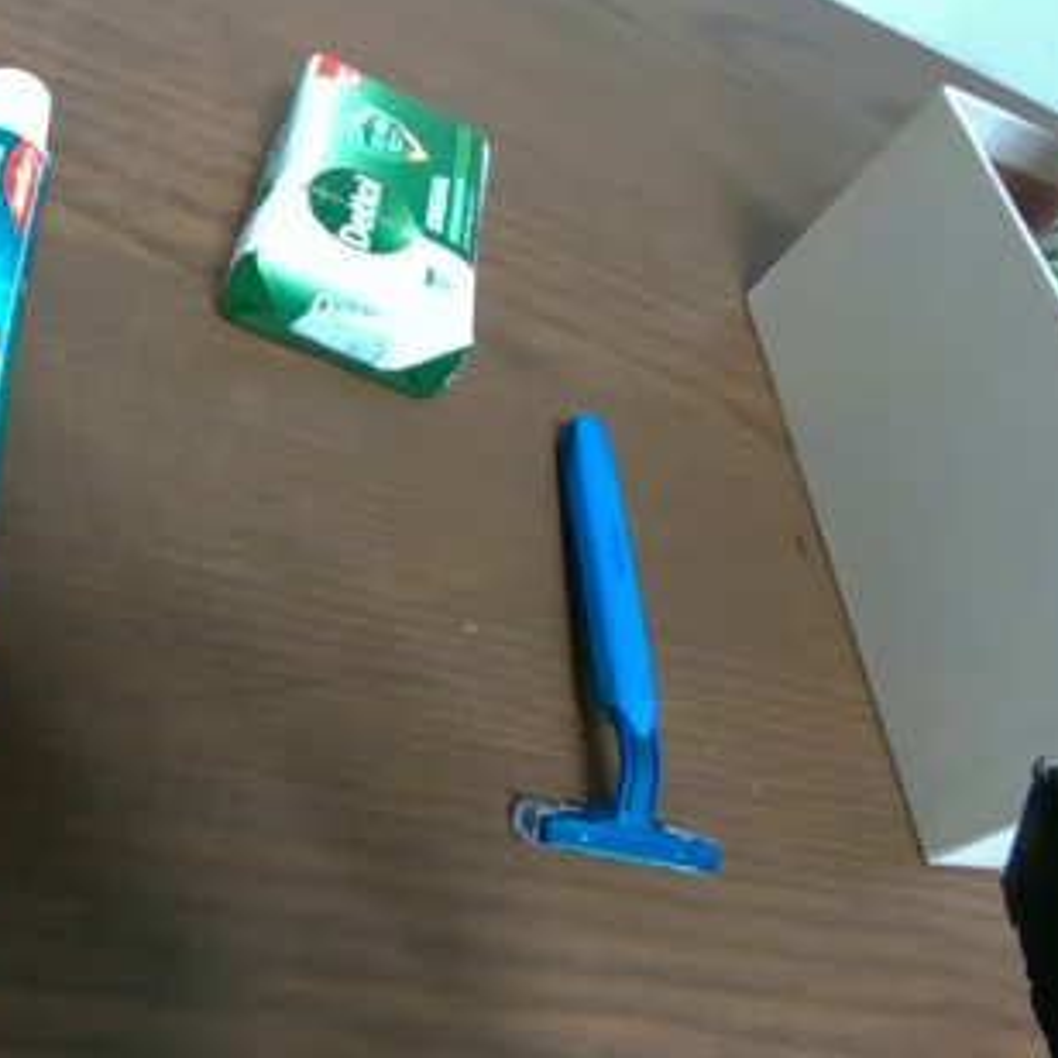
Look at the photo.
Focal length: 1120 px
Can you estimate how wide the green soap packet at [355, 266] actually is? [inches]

Maybe 2.1 inches.

